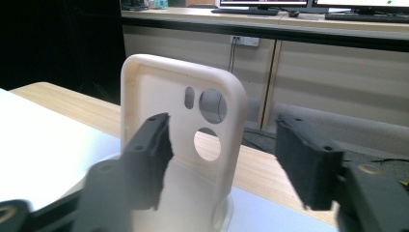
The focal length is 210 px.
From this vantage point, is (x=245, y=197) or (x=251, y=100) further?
(x=251, y=100)

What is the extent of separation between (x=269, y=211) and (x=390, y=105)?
1254 mm

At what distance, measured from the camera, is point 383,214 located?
1.90 inches

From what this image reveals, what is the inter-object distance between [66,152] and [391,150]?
158.7cm

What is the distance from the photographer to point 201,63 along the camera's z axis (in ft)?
4.65

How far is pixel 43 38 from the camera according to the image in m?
1.27

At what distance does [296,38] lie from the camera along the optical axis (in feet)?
2.59

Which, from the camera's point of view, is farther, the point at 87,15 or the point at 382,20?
the point at 87,15

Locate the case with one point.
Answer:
[180, 120]

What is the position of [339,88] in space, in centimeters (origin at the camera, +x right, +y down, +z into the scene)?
(74.9, -14.9, 114.7)

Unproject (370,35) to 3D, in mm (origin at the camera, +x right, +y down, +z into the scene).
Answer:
(574, -276, 715)

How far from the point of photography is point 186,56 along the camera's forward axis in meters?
1.44

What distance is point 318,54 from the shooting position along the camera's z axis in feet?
3.66

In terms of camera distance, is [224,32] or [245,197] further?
[224,32]

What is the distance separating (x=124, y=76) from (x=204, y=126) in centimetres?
5.7

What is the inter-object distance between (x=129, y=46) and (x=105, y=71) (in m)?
0.34

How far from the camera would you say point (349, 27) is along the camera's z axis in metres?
0.92

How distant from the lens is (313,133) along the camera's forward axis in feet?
0.27
